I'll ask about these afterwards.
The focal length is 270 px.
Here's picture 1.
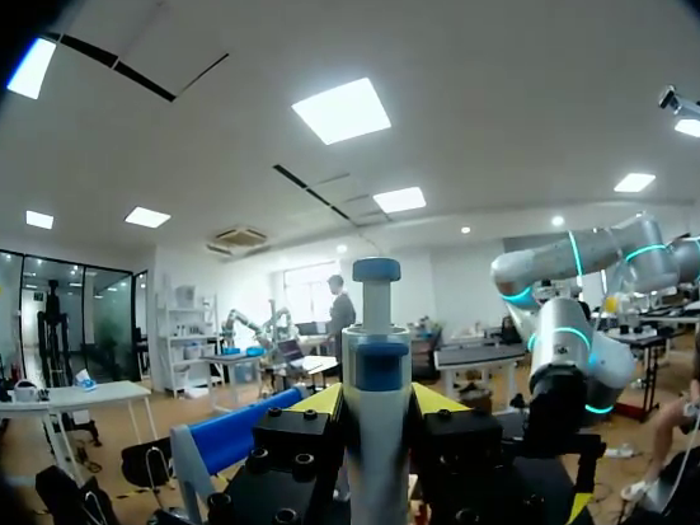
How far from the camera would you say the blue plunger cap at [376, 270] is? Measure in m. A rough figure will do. From where the picture was taken, the blue plunger cap at [376, 270] is about 0.1 m away.
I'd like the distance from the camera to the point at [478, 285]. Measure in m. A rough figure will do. The point at [478, 285] lies at roughly 5.0 m from the camera.
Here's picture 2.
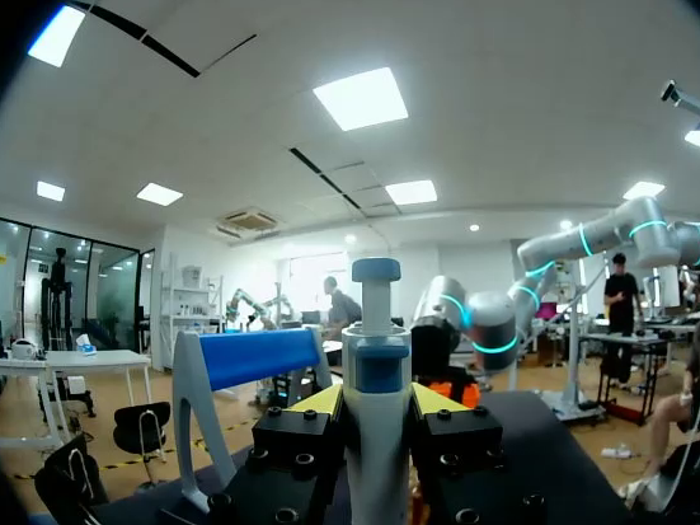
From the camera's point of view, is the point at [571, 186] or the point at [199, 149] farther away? Measured from the camera, the farther of the point at [199, 149] and the point at [571, 186] is the point at [571, 186].
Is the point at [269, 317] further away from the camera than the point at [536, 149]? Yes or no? Yes
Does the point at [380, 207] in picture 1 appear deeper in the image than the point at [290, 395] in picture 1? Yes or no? Yes
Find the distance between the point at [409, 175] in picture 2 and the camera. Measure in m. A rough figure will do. The camera sees the point at [409, 175] in picture 2 at a depth of 3.0 m.
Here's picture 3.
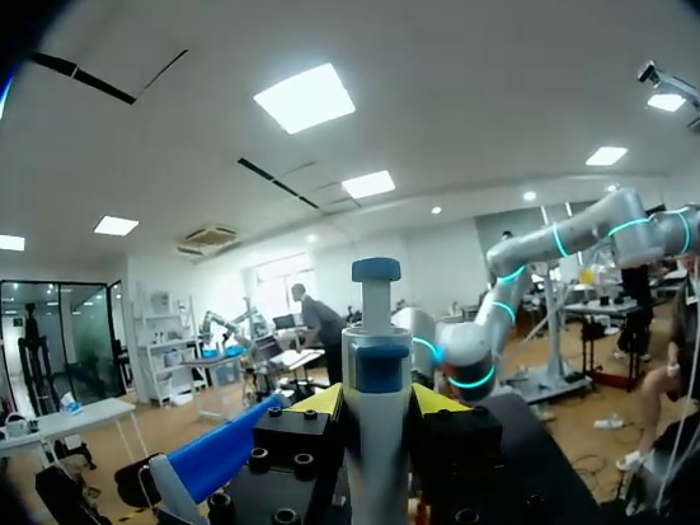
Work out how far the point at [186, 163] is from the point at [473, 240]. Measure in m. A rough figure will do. The point at [186, 163] and the point at [473, 240] are 5.1 m apart.
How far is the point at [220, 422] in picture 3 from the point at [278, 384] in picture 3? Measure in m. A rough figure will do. The distance from the point at [220, 422] in picture 3 to the point at [278, 384] in picture 3 is 0.9 m.
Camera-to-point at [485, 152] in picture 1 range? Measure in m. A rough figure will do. Looking through the camera, the point at [485, 152] in picture 1 is about 2.4 m away.
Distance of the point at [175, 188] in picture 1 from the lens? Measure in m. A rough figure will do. Seen from the camera, the point at [175, 188] in picture 1 lies at a depth of 2.5 m.
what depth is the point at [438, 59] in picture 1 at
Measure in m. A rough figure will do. Relative to the camera, the point at [438, 59] in picture 1 sits at a depth of 1.3 m.
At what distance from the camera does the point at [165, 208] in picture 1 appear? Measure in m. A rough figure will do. The image puts the point at [165, 208] in picture 1 at a depth of 2.9 m.
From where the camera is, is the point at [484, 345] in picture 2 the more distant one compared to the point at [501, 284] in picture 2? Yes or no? No
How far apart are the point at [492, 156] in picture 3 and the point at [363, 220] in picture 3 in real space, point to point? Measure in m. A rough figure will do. The segment joining the point at [492, 156] in picture 3 and the point at [363, 220] in picture 3 has a length of 2.4 m.
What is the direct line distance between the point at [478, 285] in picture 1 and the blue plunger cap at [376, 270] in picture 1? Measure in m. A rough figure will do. Straight-line distance, the point at [478, 285] in picture 1 to the blue plunger cap at [376, 270] in picture 1: 5.6 m.
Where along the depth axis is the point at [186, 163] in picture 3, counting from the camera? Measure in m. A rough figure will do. The point at [186, 163] in picture 3 lies at roughly 2.1 m from the camera.
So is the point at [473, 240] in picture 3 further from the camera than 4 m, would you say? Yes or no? Yes
